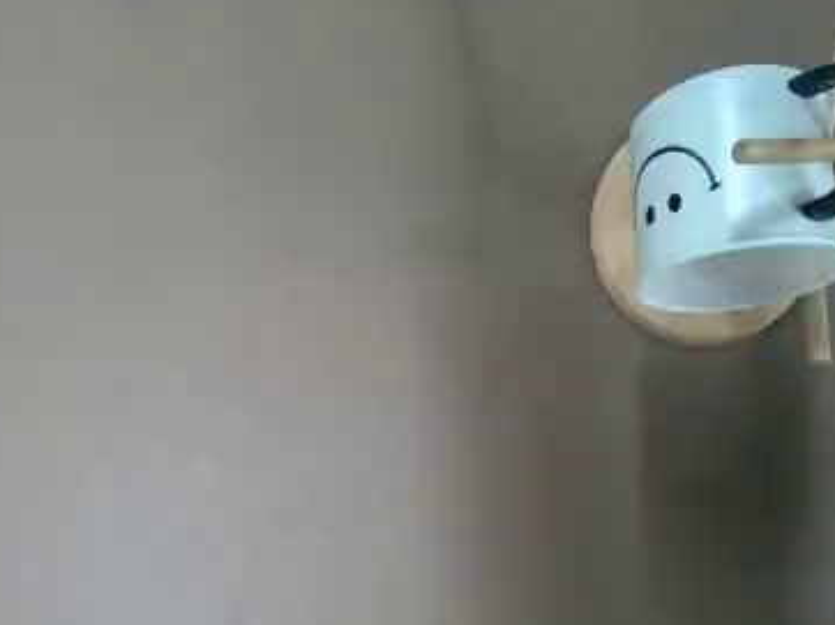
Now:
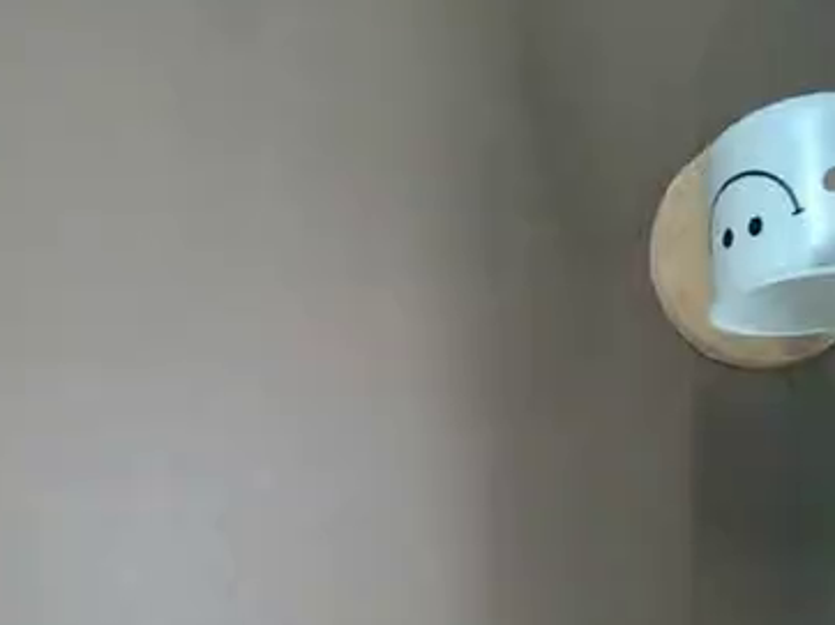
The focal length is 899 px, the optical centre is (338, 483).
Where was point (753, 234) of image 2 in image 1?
[672, 210]
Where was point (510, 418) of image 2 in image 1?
[457, 404]
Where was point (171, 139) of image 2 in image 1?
[105, 133]
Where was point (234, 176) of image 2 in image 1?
[169, 169]
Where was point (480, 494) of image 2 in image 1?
[430, 481]
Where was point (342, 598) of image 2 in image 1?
[295, 590]
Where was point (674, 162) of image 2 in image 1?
[615, 137]
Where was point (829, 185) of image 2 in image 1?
[737, 159]
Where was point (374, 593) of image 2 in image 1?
[327, 584]
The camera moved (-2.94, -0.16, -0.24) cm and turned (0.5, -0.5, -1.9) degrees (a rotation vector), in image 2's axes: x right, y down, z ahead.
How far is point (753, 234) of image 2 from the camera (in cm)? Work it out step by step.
In image 1: (672, 210)
Lens distortion: small
Corrected for the turn = (672, 210) rotated by (-0.5, 0.5, 1.9) degrees = (689, 229)
Shift in x = 689 - 753 = -64 px
Pixels from centre = 689 - 338 = 351 px
Depth = (focal length * move right - pixels from centre * move ahead) / shift = (899 * (-2.94) - 351 * (-0.24)) / (-64) = (-2643.06 - (-84.24)) / (-64) = -2558.82 / (-64) = 40.0 cm
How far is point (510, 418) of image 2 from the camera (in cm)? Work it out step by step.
In image 1: (457, 404)
Lens distortion: small
Corrected for the turn = (457, 404) rotated by (-0.5, 0.5, 1.9) degrees = (467, 416)
Shift in x = 467 - 510 = -43 px
Pixels from centre = 467 - 338 = 129 px
Depth = (focal length * move right - pixels from centre * move ahead) / shift = (899 * (-2.94) - 129 * (-0.24)) / (-43) = (-2643.06 - (-30.96)) / (-43) = -2612.1 / (-43) = 60.7 cm
